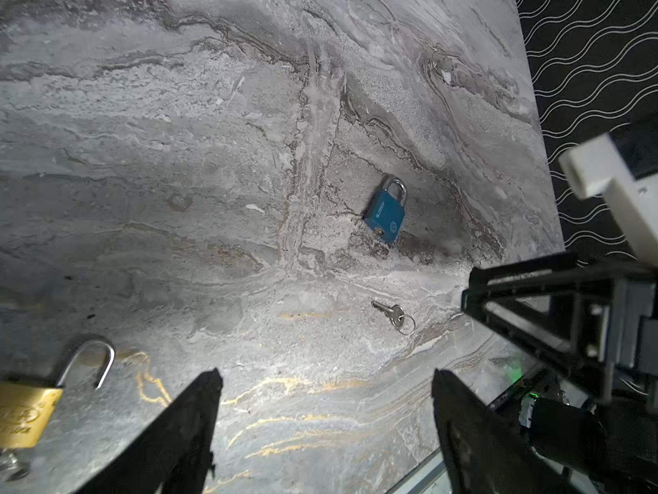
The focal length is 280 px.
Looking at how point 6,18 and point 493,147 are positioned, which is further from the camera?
point 493,147

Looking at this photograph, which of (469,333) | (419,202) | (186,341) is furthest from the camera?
(469,333)

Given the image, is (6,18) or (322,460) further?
(322,460)

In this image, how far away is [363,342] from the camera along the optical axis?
25.3 centimetres

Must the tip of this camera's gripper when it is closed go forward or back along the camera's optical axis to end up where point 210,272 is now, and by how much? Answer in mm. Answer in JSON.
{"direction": "forward", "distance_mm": 92}

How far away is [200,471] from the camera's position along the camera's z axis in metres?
0.08

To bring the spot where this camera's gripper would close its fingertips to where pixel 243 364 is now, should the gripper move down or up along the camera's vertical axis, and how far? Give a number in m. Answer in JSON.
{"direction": "down", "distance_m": 0.030}

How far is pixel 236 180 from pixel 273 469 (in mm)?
194

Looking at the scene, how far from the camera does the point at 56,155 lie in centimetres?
15.0

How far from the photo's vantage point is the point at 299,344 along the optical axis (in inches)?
8.64

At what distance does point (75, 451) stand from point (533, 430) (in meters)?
0.44

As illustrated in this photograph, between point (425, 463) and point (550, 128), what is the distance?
619 millimetres

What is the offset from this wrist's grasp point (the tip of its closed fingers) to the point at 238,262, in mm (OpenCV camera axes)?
(-64, -36, 103)

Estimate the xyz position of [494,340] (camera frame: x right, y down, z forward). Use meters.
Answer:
(0.214, 0.112, 0.366)

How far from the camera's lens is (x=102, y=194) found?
0.16 meters

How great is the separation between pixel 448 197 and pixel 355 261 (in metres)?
0.17

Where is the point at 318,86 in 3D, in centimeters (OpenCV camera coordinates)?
(-1.0, -14.1, 25.1)

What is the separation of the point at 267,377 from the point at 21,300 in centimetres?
14.2

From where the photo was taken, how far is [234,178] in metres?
0.20

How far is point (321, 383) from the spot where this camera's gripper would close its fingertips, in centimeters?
14.2

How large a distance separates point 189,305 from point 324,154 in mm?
158

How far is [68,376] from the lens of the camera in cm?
14.8

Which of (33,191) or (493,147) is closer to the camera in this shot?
(33,191)

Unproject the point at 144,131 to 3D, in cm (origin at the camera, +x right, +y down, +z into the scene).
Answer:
(-11.9, -7.0, 17.4)

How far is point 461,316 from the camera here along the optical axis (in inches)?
13.17

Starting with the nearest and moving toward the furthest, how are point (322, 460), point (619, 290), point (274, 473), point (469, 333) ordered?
point (619, 290), point (274, 473), point (322, 460), point (469, 333)

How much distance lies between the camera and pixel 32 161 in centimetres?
14.5
